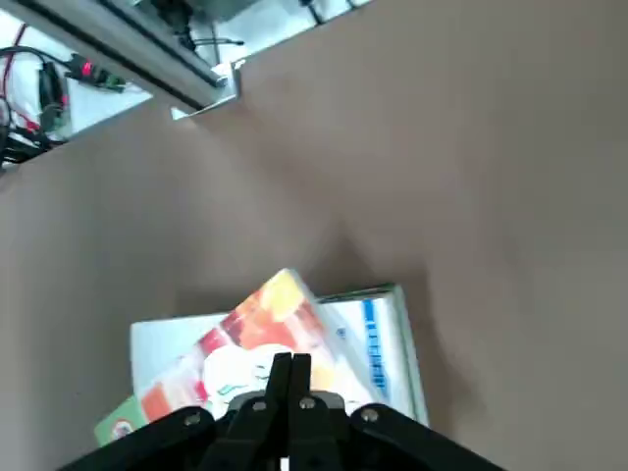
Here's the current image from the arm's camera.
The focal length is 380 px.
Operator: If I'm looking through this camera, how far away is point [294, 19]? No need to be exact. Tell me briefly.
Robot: Point [294, 19] sits 365 millimeters from the camera.
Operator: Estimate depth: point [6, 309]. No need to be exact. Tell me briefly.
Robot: The estimated depth of point [6, 309] from the camera is 475 millimeters.
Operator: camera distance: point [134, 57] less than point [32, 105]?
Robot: Yes
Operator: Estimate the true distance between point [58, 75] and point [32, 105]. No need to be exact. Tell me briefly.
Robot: Between point [58, 75] and point [32, 105], the distance is 57 millimeters.
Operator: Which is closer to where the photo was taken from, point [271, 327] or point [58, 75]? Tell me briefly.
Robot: Of point [271, 327] and point [58, 75], the camera is closer to point [271, 327].
